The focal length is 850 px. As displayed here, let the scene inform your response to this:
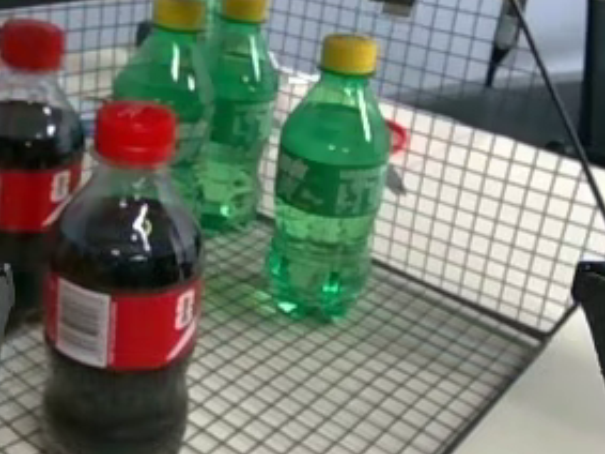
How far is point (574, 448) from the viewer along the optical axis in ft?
1.35

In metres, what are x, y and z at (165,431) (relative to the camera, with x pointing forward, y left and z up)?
(0.327, 0.054, -0.080)

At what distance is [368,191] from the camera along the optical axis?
0.44 metres

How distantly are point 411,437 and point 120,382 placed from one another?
0.504ft

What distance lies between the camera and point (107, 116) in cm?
28.1

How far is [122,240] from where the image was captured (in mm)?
290

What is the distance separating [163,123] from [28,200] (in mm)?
105

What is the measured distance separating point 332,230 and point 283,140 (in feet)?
0.17

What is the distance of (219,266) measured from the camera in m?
0.51

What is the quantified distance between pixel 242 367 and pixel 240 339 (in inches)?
1.00

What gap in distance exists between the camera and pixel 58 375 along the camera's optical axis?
12.21 inches

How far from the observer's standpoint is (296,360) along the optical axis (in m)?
0.44

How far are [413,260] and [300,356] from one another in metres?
0.14

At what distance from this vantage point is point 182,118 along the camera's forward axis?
0.45 metres

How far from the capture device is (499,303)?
52.5 cm

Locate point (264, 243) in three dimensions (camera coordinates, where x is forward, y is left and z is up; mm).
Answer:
(540, 26, -10)

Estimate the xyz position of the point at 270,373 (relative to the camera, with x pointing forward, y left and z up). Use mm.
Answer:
(422, 17, -73)
